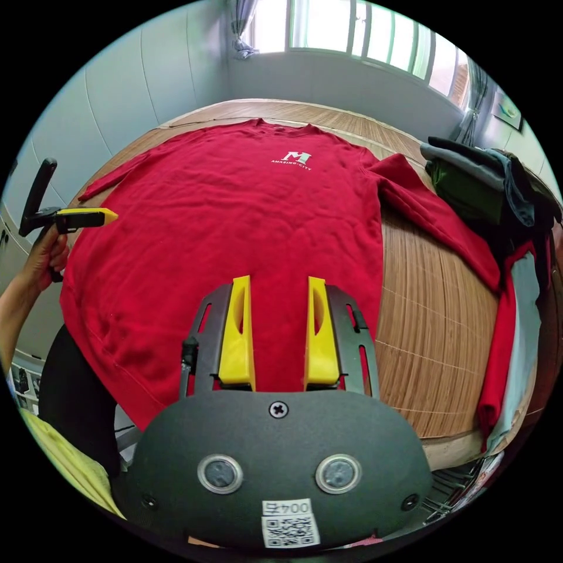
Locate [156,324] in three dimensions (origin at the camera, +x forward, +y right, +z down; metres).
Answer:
(0.131, -0.125, 0.037)

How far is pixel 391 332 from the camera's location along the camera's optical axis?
14.9 cm

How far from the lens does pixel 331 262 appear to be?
169 mm

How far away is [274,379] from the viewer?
4.82 inches

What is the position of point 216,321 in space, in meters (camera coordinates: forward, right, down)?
(0.082, -0.036, 0.018)

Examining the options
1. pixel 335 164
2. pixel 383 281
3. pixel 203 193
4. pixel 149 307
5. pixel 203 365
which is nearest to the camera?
pixel 203 365

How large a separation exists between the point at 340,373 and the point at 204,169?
1.197 ft

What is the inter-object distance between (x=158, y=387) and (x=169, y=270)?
12.2 cm

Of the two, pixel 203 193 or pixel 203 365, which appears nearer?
pixel 203 365

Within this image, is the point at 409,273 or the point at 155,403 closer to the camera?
the point at 155,403

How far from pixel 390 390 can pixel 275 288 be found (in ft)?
0.511

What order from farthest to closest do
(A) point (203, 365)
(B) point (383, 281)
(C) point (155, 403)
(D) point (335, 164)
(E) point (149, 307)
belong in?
(D) point (335, 164)
(B) point (383, 281)
(E) point (149, 307)
(C) point (155, 403)
(A) point (203, 365)

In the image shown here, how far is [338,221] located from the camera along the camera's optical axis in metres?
0.196

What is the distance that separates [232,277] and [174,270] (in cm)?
7.0

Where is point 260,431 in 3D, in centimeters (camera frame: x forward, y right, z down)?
(3.8, -0.7, 4.4)

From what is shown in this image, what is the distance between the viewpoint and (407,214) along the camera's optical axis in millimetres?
212

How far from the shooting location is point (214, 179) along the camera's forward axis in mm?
232

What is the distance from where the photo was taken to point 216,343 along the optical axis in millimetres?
71

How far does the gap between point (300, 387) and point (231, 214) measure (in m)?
0.206

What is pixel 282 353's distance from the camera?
132 millimetres

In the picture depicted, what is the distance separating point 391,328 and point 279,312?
12.1cm

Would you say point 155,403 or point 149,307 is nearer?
point 155,403

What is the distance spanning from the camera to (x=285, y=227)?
187mm
